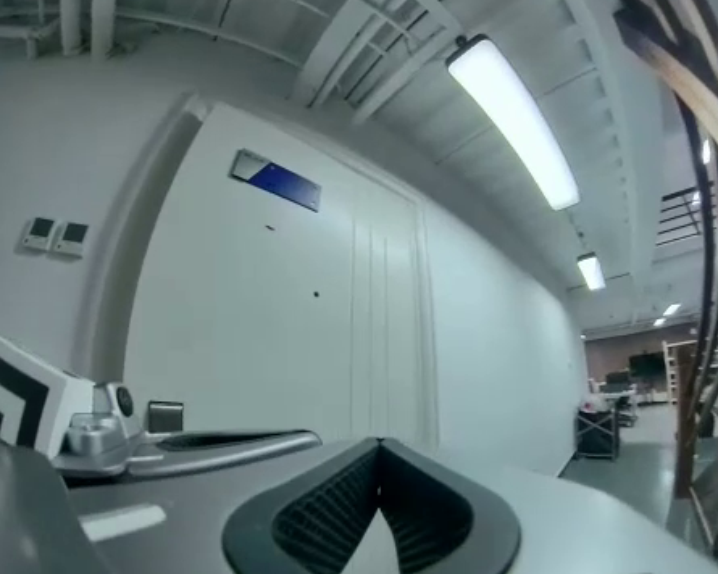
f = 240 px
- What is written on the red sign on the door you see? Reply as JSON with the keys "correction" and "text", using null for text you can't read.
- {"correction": "The sign on the door is blue and silver-grey, not red.", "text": null}
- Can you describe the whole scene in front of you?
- I'm indoors, facing a closed white door with a small sign on it, set in a pale wall. Long bright lights hang from a white ceiling with exposed beams and pipes. To the right, the space opens toward a work area with furniture in the background.
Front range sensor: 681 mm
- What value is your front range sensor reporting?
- 681 mm
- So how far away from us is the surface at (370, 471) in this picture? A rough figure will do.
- 8 centimeters
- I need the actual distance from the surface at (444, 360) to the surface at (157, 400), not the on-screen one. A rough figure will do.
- 96 centimeters
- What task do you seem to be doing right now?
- Unclear; possibly approaching a closed door.
